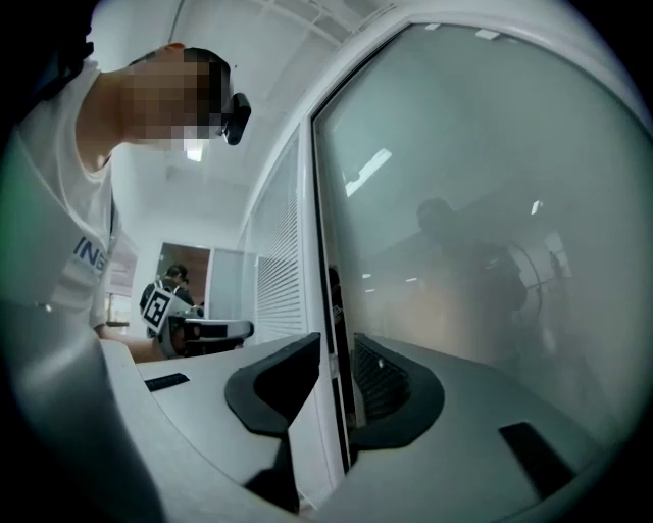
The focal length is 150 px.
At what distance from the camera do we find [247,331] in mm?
208

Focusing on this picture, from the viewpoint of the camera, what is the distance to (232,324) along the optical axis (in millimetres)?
206

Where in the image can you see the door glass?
(490, 226)
